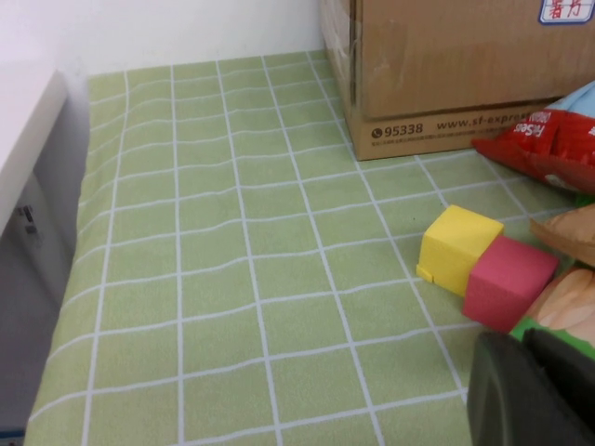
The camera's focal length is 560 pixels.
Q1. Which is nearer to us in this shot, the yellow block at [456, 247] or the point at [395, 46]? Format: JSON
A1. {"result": "yellow block at [456, 247]"}

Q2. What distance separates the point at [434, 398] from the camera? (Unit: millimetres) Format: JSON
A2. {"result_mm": 294}

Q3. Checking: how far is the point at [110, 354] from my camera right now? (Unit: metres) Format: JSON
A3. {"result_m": 0.329}

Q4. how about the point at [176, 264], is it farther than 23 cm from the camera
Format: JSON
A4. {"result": true}

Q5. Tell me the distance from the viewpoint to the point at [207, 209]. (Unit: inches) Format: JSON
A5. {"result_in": 16.7}

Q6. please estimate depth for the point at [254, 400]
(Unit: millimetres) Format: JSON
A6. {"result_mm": 299}

